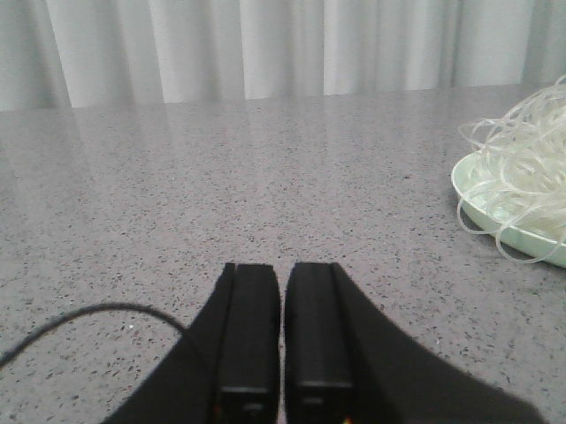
Q: Ranking the surface at column 542, row 77 and the surface at column 500, row 246 by distance from the camera, which comes out farther?
A: the surface at column 542, row 77
B: the surface at column 500, row 246
A: A: the surface at column 542, row 77
Q: Distance from the surface at column 103, row 199 to the surface at column 393, row 35?
A: 509mm
B: 1448mm
C: 2441mm
D: 859mm
A: A: 509mm
Q: So is the surface at column 162, row 82 further from the camera than 300mm, would you say?
A: Yes
B: No
A: A: Yes
Q: distance the surface at column 162, row 82 and the surface at column 95, row 68
A: 156mm
B: 109mm
C: 76mm
D: 53mm
A: B: 109mm
Q: Find the depth of the surface at column 393, row 35.
A: 178mm
B: 348mm
C: 92mm
D: 678mm
A: D: 678mm
Q: If I'm looking through this camera, how far away is the surface at column 103, row 199?
A: 378mm
B: 635mm
C: 134mm
D: 225mm
A: A: 378mm
Q: I'd like the distance from the camera to the surface at column 95, row 68.
A: 694mm
B: 326mm
A: A: 694mm
